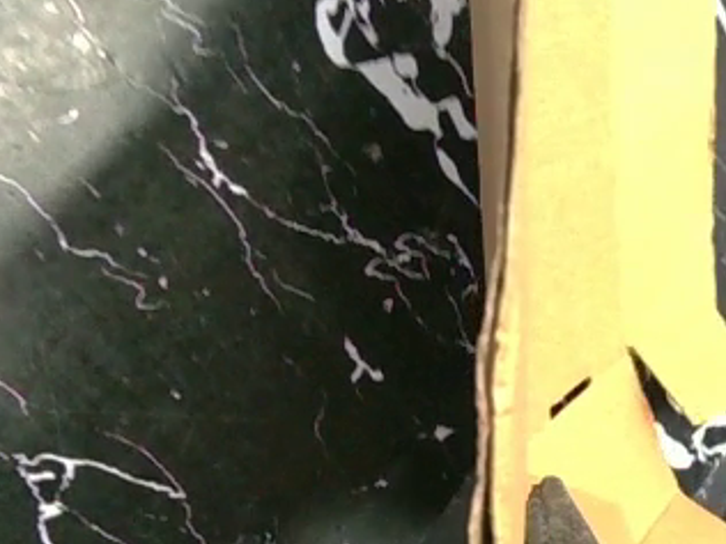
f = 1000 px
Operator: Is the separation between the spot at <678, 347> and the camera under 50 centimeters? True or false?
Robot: true
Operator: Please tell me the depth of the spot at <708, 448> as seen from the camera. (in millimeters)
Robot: 354 millimeters, roughly.
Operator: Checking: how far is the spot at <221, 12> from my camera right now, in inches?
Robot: It's roughly 11.4 inches from the lens.
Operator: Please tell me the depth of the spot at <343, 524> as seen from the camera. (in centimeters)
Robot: I'd say 28.8 centimeters.
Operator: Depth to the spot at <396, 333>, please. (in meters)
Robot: Looks like 0.302 meters.
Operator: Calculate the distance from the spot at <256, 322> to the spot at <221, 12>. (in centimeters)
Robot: I'd say 8.5 centimeters.
